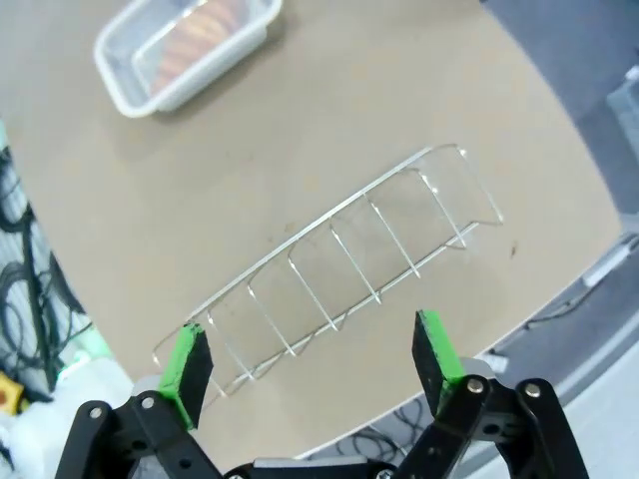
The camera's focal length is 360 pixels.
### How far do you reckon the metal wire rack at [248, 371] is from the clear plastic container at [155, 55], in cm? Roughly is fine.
38

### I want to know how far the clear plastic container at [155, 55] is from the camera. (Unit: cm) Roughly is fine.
35

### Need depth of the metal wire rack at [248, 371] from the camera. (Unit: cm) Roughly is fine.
38

